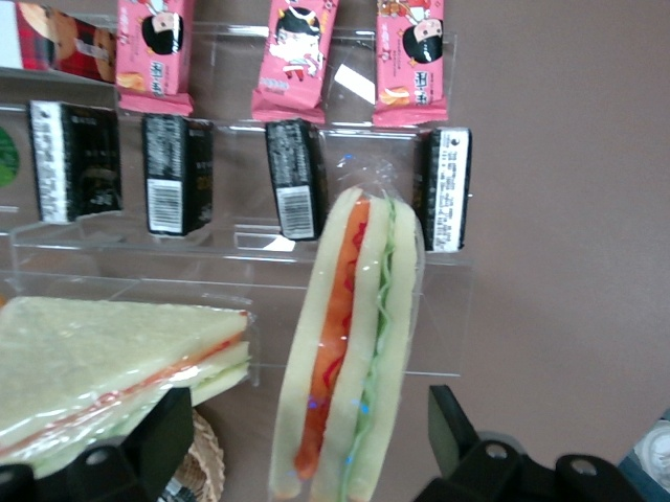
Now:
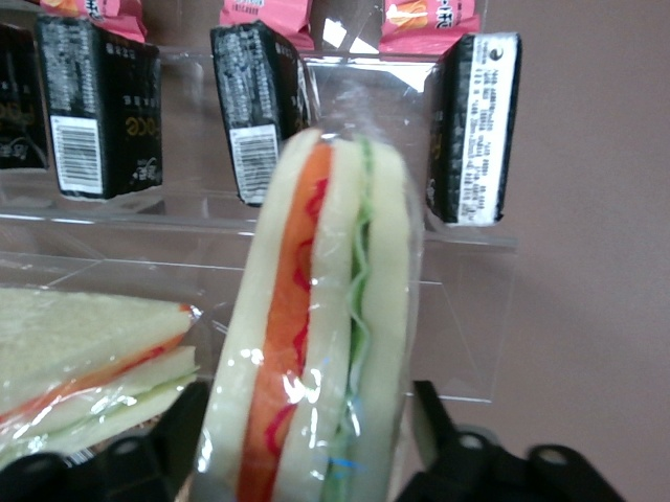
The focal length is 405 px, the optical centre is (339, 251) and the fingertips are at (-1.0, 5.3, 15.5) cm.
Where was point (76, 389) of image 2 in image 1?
[177, 369]
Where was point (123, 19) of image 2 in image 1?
[179, 96]
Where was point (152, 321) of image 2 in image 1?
[222, 323]
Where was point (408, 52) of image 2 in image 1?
[395, 125]
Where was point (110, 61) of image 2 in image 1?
[191, 141]
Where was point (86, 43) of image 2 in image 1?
[178, 131]
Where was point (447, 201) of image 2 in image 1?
[426, 236]
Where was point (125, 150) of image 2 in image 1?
[195, 200]
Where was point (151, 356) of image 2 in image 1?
[221, 347]
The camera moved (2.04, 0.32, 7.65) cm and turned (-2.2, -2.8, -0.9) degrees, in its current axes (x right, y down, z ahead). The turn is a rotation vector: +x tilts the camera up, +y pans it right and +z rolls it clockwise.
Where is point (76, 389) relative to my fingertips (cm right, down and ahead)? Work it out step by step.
Match in image 1: (177, 369)
Lens distortion: small
Without the rotation = (177, 369) rotated by (2.2, 2.8, 0.9) degrees = (199, 348)
Parallax in x = 199 - 76 = 123 px
Pixels from centre = 199 - 339 = -140 px
Depth = (focal length * move right - pixels from centre * move ahead) / parallax = (405 * 2.04 - (-140) * 7.65) / 123 = (826.2 - (-1071)) / 123 = 1897.2 / 123 = 15.4 cm
Right of the camera = (x - centre x) * depth / focal length = (76 - 339) * 15.4 / 405 = -10.0 cm
Down from the camera = (y - centre y) * depth / focal length = (389 - 251) * 15.4 / 405 = 5.2 cm
Offset = (right, down, depth) - fingertips = (-10.0, 5.2, 15.4) - (-1.0, 5.3, 15.5) = (-9.0, -0.1, -0.1) cm
Between the fingers? no
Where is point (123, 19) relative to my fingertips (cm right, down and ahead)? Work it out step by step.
Match in image 1: (179, 96)
Lens distortion: small
Without the rotation = (179, 96) rotated by (2.2, 2.8, 0.9) degrees = (202, 79)
Parallax in x = 202 - 123 = 79 px
Pixels from centre = 202 - 339 = -137 px
Depth = (focal length * move right - pixels from centre * move ahead) / parallax = (405 * 2.04 - (-137) * 7.65) / 79 = (826.2 - (-1048.05)) / 79 = 1874.25 / 79 = 23.7 cm
Right of the camera: about -12.8 cm
Down from the camera: about -13.8 cm
Offset = (right, down, depth) - fingertips = (-12.8, -13.8, 23.7) - (-1.0, 5.3, 15.5) = (-11.8, -19.1, 8.2) cm
Between the fingers? no
